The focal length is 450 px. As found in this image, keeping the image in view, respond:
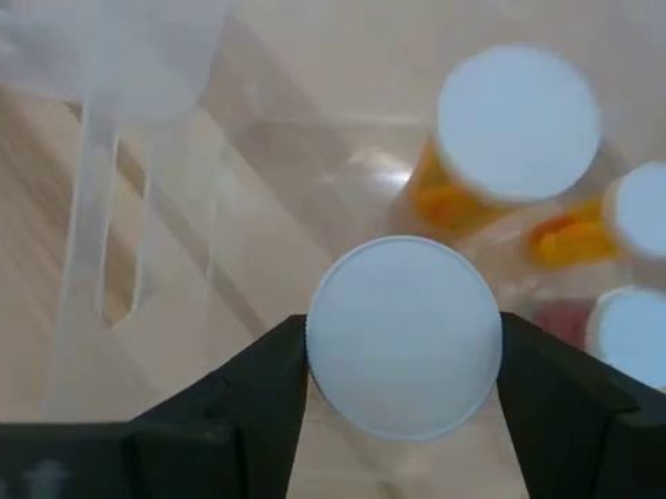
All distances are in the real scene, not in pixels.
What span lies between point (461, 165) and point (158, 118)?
14.1 cm

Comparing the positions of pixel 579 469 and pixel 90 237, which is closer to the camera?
pixel 579 469

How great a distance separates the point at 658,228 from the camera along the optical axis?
0.12 meters

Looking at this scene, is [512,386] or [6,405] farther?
[6,405]

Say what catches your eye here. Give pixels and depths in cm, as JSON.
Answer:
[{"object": "bottle", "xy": [404, 337], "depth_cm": 9.5}]

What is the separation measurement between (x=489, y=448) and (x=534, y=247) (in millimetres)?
84

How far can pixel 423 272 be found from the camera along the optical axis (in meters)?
0.10

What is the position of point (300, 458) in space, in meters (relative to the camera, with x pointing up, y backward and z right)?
(-0.084, -0.180, -0.013)

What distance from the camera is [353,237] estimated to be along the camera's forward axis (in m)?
0.19

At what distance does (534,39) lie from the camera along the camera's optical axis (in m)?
0.20

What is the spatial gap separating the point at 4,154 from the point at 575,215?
0.23 meters

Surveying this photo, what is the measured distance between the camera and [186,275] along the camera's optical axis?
0.19m

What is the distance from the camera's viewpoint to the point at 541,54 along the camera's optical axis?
0.13 meters

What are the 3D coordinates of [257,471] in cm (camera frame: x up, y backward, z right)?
(-3.5, -7.1, -1.2)

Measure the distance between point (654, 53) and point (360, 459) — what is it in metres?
0.22

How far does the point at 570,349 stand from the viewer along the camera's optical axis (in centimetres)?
8.0

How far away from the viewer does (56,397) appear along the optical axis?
184mm

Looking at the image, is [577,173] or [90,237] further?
[90,237]
